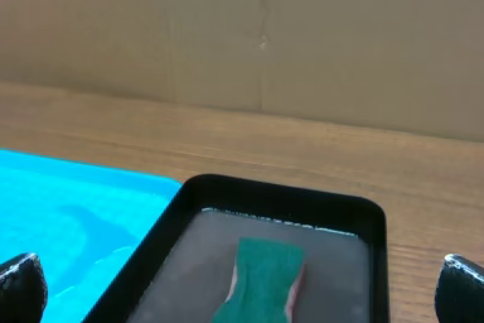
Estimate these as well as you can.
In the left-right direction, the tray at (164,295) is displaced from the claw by 5.9 centimeters left.
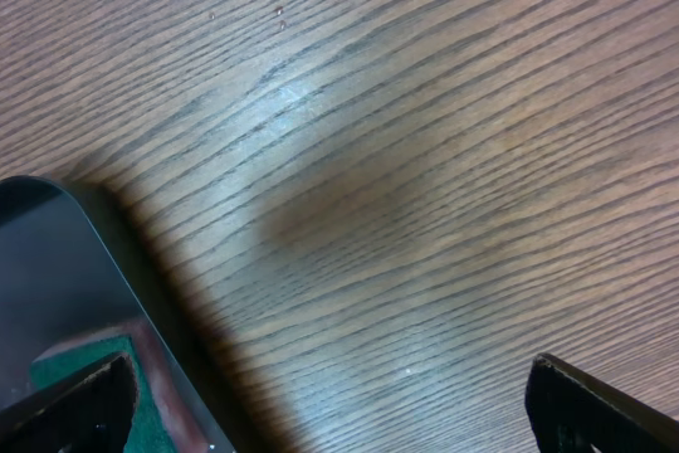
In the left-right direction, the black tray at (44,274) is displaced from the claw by 15.4 centimeters left.
